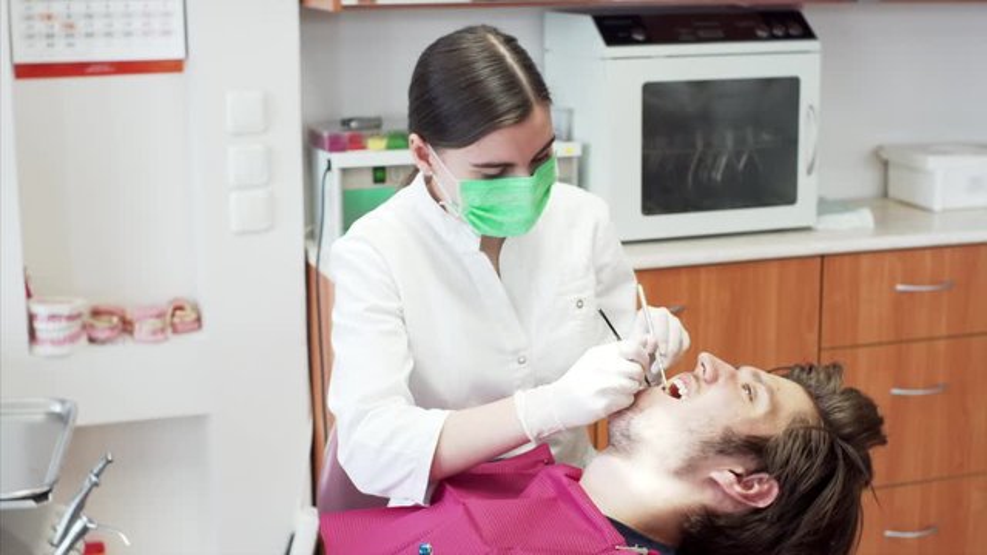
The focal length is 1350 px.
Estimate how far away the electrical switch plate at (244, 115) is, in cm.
296.3
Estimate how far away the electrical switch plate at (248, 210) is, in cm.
301.8
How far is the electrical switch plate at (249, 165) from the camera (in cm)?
298.8
